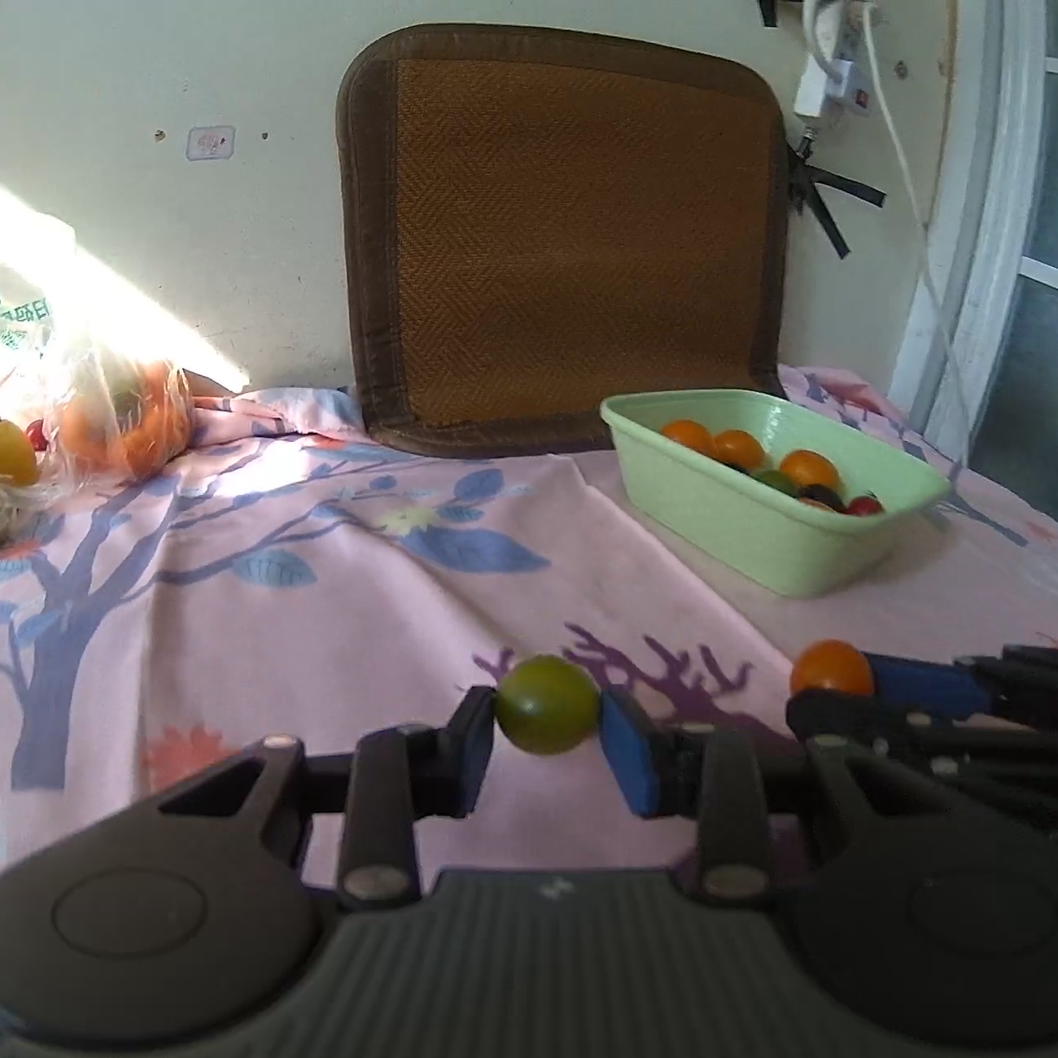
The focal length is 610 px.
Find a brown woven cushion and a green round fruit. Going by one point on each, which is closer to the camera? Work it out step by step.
Brown woven cushion: pixel (566, 211), depth ≈ 39.6 cm
Green round fruit: pixel (548, 699), depth ≈ 14.0 cm
Comparison: 14.0 < 39.6
Closer to the camera: green round fruit
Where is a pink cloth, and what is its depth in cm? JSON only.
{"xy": [326, 585], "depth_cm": 23.7}
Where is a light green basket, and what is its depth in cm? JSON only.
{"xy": [787, 545], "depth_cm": 25.2}
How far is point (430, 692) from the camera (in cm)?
19.7
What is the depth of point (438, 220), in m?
0.371
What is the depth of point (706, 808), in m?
0.075
